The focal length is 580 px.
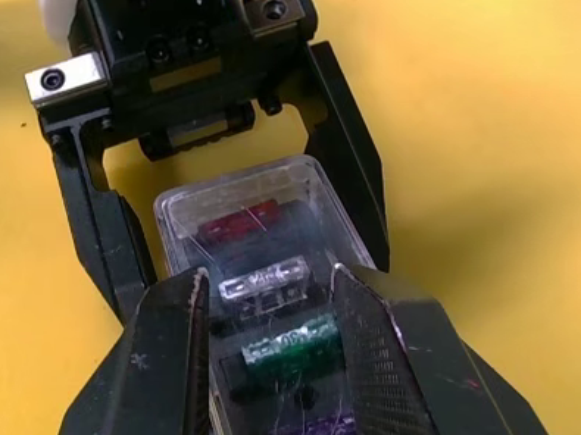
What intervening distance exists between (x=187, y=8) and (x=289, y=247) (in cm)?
6.4

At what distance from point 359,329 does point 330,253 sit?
3.5 cm

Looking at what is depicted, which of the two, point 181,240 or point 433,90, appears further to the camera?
point 433,90

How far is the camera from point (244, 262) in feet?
0.40

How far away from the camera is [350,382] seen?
0.10 meters

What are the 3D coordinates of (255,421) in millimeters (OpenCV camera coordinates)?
(-6, 37, 104)

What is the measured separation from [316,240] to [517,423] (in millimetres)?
68

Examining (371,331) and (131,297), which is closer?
(371,331)

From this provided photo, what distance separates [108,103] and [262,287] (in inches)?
2.68

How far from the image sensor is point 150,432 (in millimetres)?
59

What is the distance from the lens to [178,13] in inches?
5.50

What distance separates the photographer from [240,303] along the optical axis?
4.48 inches

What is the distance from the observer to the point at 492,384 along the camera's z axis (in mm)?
69

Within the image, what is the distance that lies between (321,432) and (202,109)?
0.319 feet

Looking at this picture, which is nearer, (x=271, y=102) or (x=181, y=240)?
(x=181, y=240)

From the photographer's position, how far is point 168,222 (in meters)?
0.12

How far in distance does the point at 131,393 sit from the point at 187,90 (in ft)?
0.34

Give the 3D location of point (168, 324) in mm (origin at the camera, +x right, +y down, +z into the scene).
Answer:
(-16, 14, 74)

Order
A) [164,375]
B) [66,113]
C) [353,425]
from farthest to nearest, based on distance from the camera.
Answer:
[66,113] → [353,425] → [164,375]

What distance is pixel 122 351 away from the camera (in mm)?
70

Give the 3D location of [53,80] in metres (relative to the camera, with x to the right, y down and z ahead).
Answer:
(-0.061, -0.035, 0.143)

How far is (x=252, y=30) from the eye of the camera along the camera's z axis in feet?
0.47

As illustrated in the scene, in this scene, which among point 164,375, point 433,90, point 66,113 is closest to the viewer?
point 164,375
